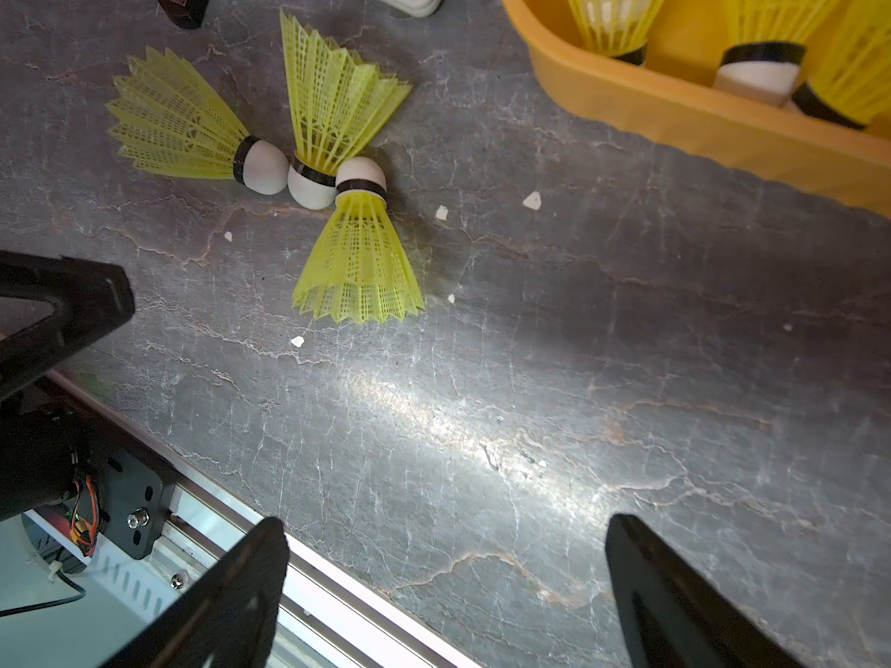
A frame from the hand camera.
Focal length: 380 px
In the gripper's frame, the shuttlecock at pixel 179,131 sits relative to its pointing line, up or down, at 3.4 inches up.
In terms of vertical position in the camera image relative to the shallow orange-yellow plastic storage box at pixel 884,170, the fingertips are further down.
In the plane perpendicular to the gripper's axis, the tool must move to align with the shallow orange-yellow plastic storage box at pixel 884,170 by 5.0 inches to the right and 3.0 inches up.
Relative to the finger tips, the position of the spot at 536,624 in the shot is lower.
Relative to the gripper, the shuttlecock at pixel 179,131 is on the left.
